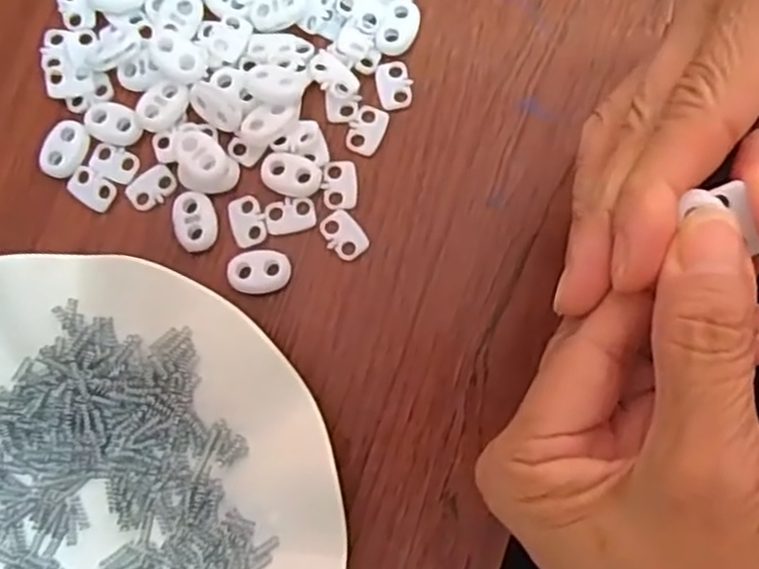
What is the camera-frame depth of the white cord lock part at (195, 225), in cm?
27.0
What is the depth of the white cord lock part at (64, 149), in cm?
27.7
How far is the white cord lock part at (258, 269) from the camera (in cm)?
26.6
